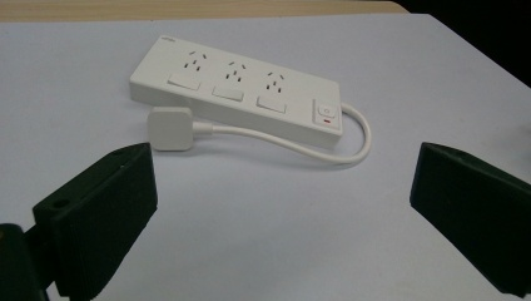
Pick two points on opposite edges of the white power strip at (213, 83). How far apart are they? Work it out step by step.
Real span ~ 21.0 cm
Opposite edges: (140, 65), (341, 116)
Apparent span = sqrt((341 - 140)**2 + (116 - 65)**2) = 207 px
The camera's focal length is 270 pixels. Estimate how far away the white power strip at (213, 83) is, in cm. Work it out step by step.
Depth = focal length * real span / apparent span = 270 * 21.0 / 207 = 27.4 cm
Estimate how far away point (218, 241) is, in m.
0.21
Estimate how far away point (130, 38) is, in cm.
32.7
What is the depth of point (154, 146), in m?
0.23
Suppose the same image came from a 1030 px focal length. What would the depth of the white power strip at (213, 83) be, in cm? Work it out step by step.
Depth = focal length * real span / apparent span = 1030 * 21.0 / 207 = 104.5 cm
